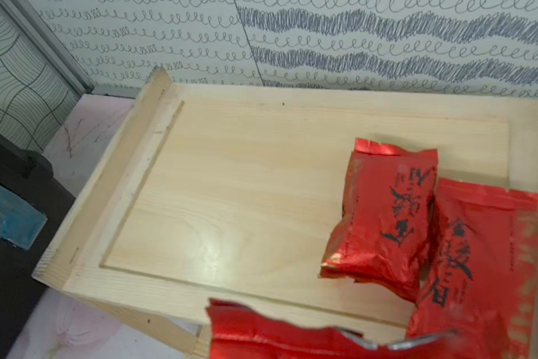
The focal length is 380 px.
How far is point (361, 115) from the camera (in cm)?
28.0
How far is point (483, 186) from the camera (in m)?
0.21
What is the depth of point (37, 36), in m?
0.63
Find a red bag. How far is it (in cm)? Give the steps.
Location: (476, 300)
Opposite edges: (429, 276), (535, 293)
Apparent span = sqrt((535 - 429)^2 + (293 - 276)^2) = 107 px
True span: about 4.8 cm
Distance from the camera = focal length * true span / apparent span = 380 * 4.8 / 107 = 17.0 cm
